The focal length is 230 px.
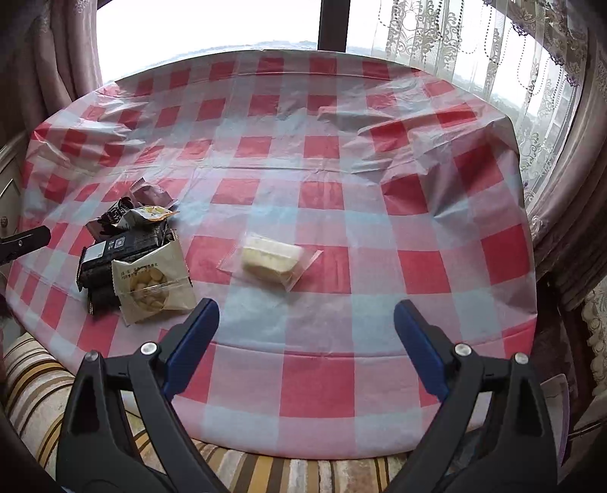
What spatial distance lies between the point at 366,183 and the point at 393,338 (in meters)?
0.21

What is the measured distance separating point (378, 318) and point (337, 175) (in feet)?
0.68

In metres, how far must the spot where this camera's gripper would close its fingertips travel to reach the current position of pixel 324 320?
0.07

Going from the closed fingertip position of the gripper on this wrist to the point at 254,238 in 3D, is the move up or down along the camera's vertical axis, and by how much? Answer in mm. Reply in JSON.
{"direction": "up", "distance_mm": 34}

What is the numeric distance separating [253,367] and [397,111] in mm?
404

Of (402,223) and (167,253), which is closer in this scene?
(167,253)

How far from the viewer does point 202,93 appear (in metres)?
0.40

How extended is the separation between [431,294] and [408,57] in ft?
2.03

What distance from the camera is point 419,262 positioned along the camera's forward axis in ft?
0.76

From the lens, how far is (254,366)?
0.16 m

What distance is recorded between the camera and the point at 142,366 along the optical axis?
55mm

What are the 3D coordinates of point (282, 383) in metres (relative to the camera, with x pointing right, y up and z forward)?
(-0.019, -0.111, 0.151)

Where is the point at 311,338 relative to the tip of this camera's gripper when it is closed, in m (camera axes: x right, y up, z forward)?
(0.002, -0.046, 0.048)

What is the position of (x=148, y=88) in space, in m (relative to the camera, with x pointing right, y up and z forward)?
(-0.398, 0.370, 0.395)

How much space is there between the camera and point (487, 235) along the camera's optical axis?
8.10 inches

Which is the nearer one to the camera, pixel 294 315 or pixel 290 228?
pixel 294 315

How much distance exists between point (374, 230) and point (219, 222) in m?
0.18

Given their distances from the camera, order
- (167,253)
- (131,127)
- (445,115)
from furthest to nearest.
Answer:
(131,127), (445,115), (167,253)

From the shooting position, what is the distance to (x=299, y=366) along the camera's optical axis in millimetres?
161

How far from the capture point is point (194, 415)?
122mm

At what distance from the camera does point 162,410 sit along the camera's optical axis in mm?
41

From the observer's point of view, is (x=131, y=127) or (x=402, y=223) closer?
(x=402, y=223)

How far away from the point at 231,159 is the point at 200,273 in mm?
206

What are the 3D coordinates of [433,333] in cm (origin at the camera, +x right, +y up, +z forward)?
(5.1, -4.0, 8.0)

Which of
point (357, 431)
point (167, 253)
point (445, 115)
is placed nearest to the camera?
point (357, 431)

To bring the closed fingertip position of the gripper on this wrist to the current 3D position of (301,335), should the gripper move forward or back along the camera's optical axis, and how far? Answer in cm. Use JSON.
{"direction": "forward", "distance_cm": 4.9}

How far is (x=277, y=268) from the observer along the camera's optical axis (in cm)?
19.7
